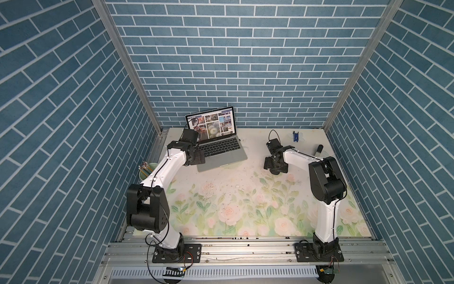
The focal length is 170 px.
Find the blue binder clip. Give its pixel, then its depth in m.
(296, 135), 1.174 m
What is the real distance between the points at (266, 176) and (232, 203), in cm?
24.7
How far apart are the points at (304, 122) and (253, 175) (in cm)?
55.7
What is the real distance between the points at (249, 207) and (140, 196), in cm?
54.6
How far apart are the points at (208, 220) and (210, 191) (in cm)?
14.9
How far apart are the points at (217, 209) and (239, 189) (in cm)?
15.6
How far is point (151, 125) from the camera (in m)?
1.181
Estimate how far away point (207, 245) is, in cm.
78.3
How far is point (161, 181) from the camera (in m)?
0.485
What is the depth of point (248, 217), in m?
0.854
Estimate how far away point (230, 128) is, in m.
1.151
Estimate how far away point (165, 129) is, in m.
1.259
